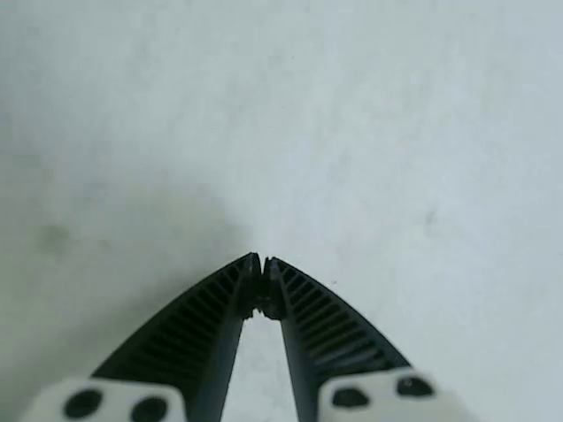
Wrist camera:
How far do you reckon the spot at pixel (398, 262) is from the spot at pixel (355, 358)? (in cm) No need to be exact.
Roughly 8 centimetres.
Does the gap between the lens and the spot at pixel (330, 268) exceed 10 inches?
No.
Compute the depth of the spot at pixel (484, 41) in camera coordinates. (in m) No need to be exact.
Roughly 0.18 metres.
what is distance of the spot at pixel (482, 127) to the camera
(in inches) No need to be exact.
Roughly 7 inches.
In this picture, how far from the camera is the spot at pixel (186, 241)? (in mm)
Roughly 136 millimetres.
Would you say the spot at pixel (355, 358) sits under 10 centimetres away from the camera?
Yes.
